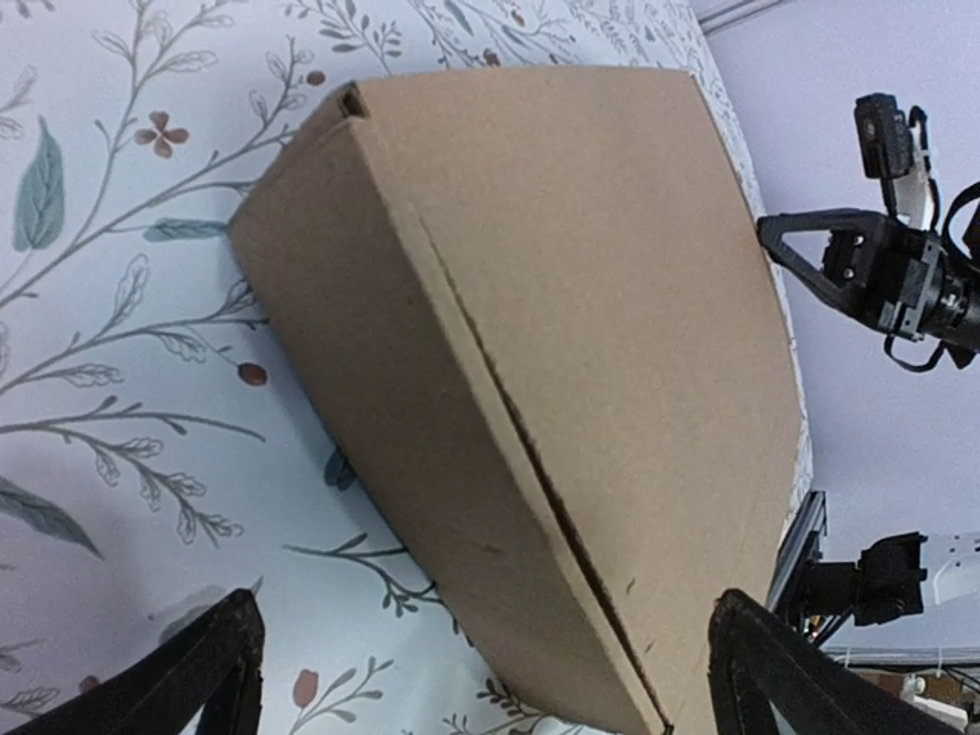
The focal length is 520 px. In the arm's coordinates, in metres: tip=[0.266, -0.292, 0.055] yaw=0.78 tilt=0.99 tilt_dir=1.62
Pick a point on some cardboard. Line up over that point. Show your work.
Cardboard: pixel (506, 267)
Spot straight below the gripper: (343, 587)
Error right in the picture ≈ -0.005 m, ignoring height (the point only appears right of the landing spot because of the viewpoint)
Error up in the picture ≈ 0.070 m
Picture right, in the arm's axes = (cos(yaw), sin(yaw)) = (cos(0.78), sin(0.78)) = (0.711, 0.703)
Picture up, in the arm's axes = (-sin(yaw), cos(yaw)) = (-0.703, 0.711)
Move = error right · picture right + error up · picture up = -0.005 · (0.711, 0.703) + 0.070 · (-0.703, 0.711) = (-0.053, 0.046) m
Goal = tip + move = (0.266, -0.292) + (-0.053, 0.046) = (0.213, -0.246) m
Length of the move = √((-0.053)² + 0.046²) = 0.070 m
Already lined up (within 0.02 m)? 0.070 ≥ 0.02, so no
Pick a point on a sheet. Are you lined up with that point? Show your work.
Sheet: pixel (175, 475)
Spot straight below the gripper: (343, 587)
Error right in the picture ≈ -0.047 m
Error up in the picture ≈ 0.028 m
Picture right, in the arm's axes = (cos(yaw), sin(yaw)) = (cos(0.78), sin(0.78)) = (0.711, 0.703)
Picture up, in the arm's axes = (-sin(yaw), cos(yaw)) = (-0.703, 0.711)
Move = error right · picture right + error up · picture up = -0.047 · (0.711, 0.703) + 0.028 · (-0.703, 0.711) = (-0.053, -0.013) m
Goal = tip + move = (0.266, -0.292) + (-0.053, -0.013) = (0.213, -0.305) m
Length of the move = √((-0.053)² + (-0.013)²) = 0.055 m
Lined up (within 0.02 m)? 0.055 ≥ 0.02, so no
